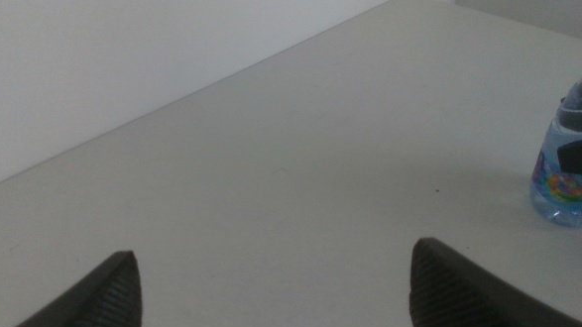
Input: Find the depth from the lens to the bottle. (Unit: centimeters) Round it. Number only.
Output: 35
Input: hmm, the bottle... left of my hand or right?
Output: right
